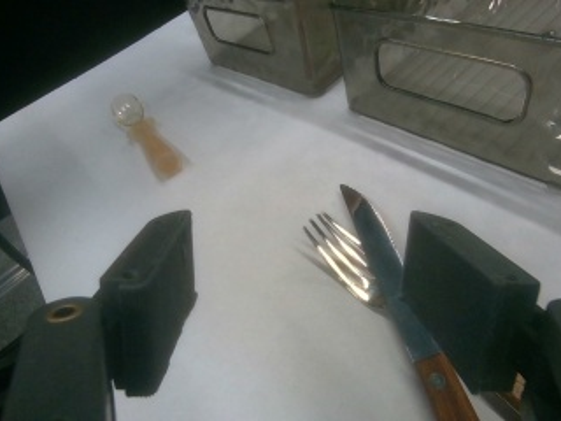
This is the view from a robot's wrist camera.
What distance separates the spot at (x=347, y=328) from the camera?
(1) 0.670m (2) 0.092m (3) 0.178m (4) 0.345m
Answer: 3
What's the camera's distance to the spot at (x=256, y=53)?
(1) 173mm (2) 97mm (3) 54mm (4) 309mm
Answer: 4
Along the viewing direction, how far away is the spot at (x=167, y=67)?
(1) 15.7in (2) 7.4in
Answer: 1
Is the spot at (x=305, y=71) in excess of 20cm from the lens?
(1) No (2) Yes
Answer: 2
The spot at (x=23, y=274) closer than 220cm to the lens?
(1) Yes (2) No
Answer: 1
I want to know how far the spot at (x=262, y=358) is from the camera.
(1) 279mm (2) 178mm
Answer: 2
